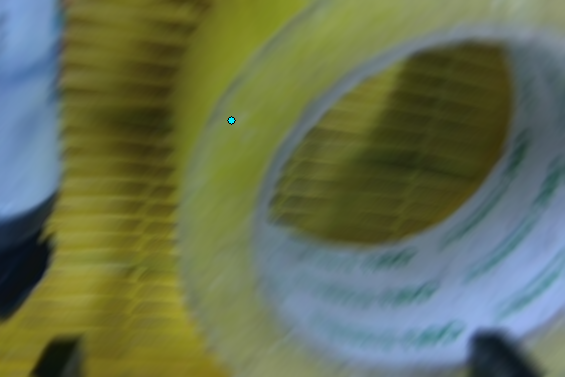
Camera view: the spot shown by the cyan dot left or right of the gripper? Left
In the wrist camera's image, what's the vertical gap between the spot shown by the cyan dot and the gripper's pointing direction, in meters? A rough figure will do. Up by 0.06 m
